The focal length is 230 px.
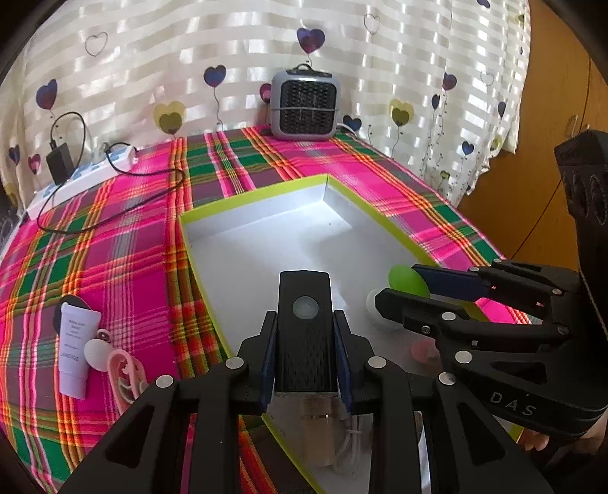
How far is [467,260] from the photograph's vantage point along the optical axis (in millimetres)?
211

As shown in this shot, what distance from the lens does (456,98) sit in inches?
18.85

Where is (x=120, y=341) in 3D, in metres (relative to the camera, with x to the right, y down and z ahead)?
(-0.132, 0.060, 0.122)

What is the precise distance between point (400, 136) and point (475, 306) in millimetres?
553

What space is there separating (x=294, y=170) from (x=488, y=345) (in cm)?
29.0

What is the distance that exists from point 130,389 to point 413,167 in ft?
2.427

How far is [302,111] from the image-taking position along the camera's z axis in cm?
33.5

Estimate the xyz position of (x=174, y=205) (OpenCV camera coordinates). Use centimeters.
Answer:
(-14.4, -6.0, 22.9)

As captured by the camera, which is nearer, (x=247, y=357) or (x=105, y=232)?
(x=247, y=357)

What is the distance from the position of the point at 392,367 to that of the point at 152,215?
257 millimetres

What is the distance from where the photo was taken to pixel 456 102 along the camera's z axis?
1.608 feet

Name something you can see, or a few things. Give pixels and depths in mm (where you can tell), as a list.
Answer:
- grey fan heater (304, 105): 329 mm
- white tube (78, 352)
- pink clip (127, 371): 98 mm

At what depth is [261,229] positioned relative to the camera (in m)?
0.209

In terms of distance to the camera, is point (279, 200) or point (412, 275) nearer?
point (412, 275)

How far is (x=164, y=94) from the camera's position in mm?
290

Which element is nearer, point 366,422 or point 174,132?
point 366,422

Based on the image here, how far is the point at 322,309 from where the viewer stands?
0.113m

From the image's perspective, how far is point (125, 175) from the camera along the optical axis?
0.910 ft
